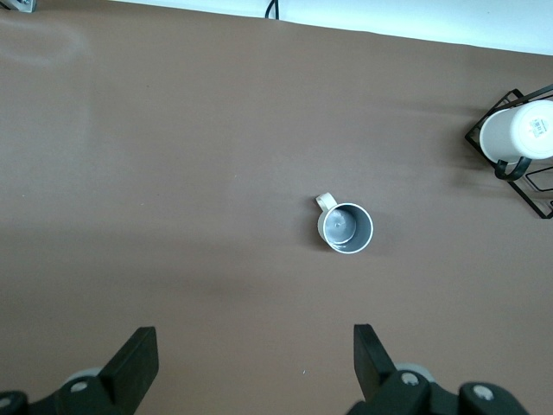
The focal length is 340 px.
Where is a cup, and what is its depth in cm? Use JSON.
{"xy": [344, 224], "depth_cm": 62.8}
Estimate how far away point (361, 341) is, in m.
0.132
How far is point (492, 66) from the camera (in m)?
0.632
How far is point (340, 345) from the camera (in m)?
0.640
